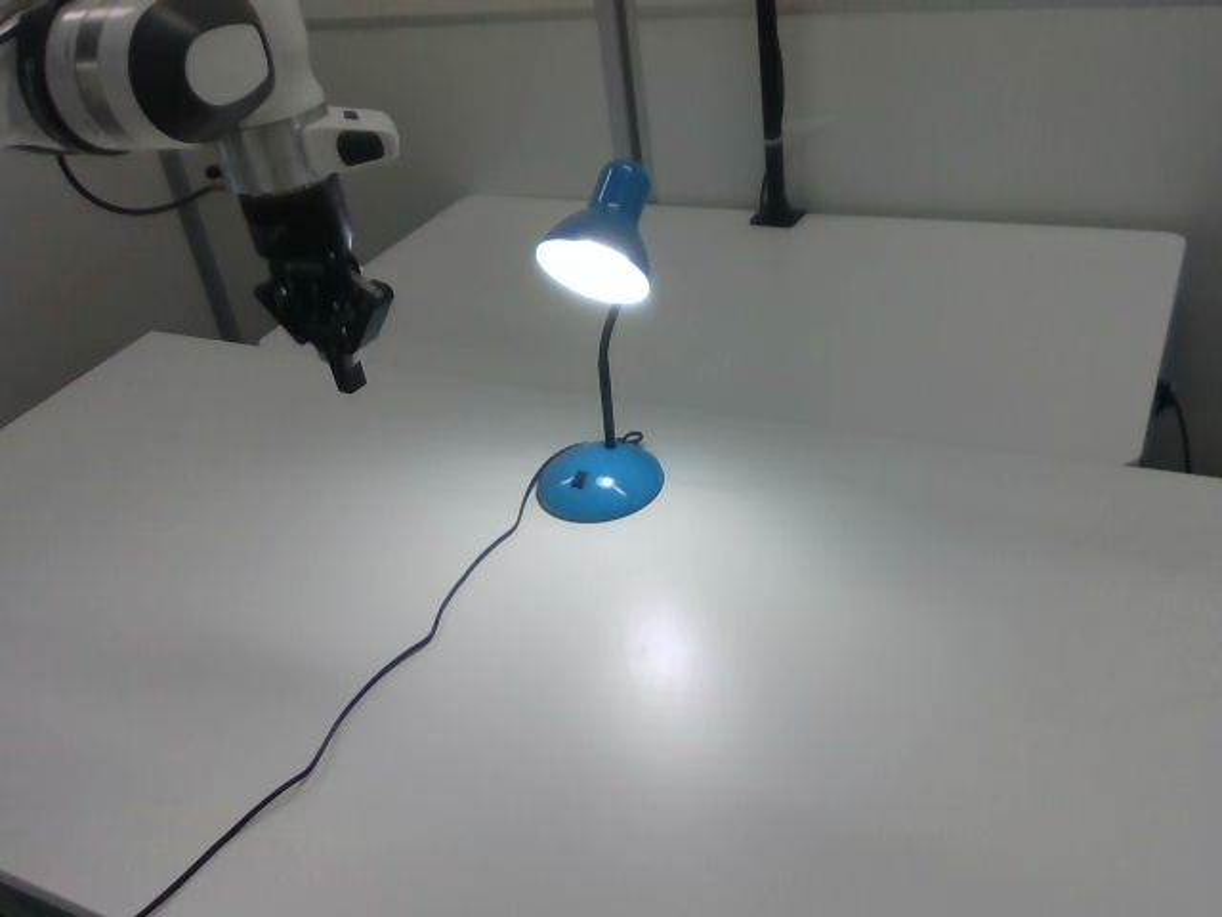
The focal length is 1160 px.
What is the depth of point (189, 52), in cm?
70.7
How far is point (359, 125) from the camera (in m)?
0.835
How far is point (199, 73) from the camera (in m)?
0.715
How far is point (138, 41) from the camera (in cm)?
69.4
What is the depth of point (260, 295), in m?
0.934
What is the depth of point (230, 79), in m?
0.736
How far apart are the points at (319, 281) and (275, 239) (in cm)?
4.8
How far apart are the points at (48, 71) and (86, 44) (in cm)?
3.6
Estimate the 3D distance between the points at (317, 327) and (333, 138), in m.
0.160
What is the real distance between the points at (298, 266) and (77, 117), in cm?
20.1
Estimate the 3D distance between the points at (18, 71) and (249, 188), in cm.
15.9
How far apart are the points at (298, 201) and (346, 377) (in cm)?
15.6
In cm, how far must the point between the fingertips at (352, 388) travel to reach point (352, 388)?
1.3
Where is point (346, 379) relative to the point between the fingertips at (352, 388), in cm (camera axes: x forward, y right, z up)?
-2.0, 0.0, 0.7
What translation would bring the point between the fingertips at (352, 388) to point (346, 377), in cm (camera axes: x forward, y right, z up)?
-2.0, 0.0, 0.8
